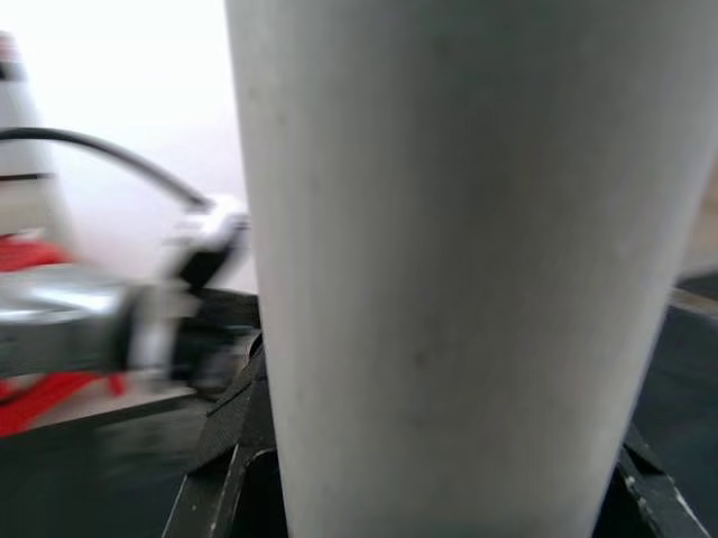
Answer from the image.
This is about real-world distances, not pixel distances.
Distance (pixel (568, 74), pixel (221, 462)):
62 millimetres.
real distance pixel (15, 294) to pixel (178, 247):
88 millimetres.
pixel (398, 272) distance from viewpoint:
46 millimetres.
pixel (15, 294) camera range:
226 millimetres.
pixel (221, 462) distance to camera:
62 millimetres.
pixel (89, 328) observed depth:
230 millimetres.
